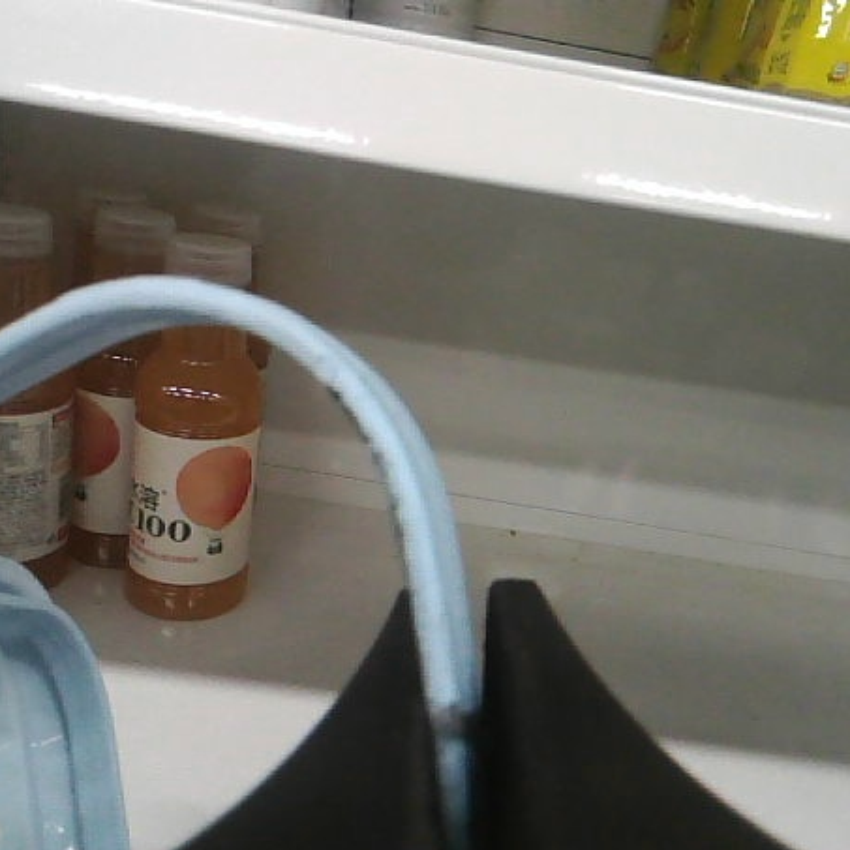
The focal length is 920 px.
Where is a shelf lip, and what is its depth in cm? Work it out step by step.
Pixel: (214, 66)
Edges: (484, 181), (507, 49)
Apparent size = sqrt((507 - 484)**2 + (181 - 49)**2) = 134 px
Actual size ~ 3.2 cm
Depth = focal length * actual size / apparent size = 920 * 3.2 / 134 = 22.0 cm
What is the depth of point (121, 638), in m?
0.46
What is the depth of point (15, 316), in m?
0.45
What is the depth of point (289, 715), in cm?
43.0
